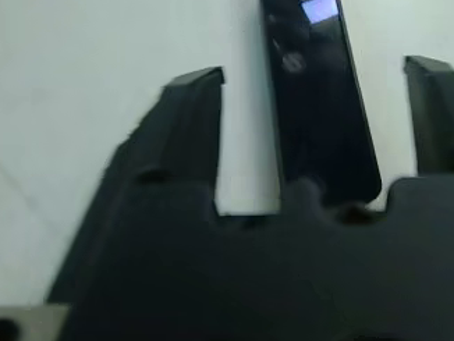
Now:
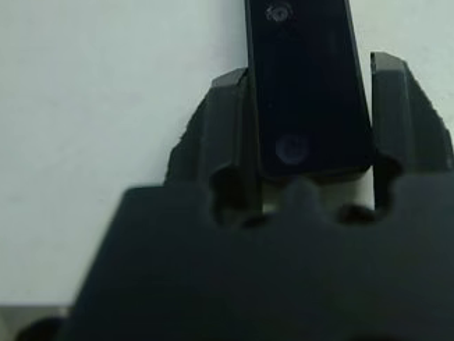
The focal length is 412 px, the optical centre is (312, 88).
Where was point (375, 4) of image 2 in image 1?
out of view
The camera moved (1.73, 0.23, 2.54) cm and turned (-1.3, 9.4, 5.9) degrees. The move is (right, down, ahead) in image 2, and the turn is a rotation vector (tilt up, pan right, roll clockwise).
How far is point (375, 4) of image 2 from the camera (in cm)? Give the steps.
Match in image 1: out of view, so can't triangulate
Estimated depth ≈ 13.1 cm
